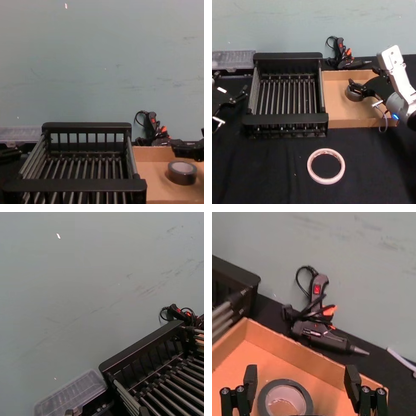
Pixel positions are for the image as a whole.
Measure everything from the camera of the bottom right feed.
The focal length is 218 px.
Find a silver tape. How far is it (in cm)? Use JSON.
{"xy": [285, 399], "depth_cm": 25.2}
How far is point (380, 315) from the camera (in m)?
0.34
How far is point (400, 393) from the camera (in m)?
0.30
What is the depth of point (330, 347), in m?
0.33
